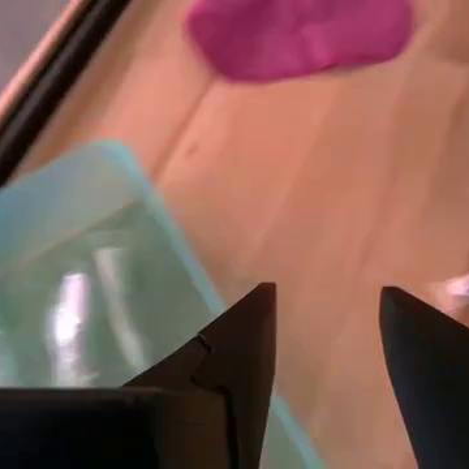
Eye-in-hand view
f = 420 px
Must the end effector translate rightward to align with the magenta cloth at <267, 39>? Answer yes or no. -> no
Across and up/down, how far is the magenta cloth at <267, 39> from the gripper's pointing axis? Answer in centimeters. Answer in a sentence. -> Move the gripper 3.0 centimeters to the left and 8.9 centimeters up.
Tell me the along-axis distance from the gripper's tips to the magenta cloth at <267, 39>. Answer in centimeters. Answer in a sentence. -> The forward offset of the magenta cloth at <267, 39> from the gripper's fingertips along the gripper's pointing direction is 26.9 centimeters.
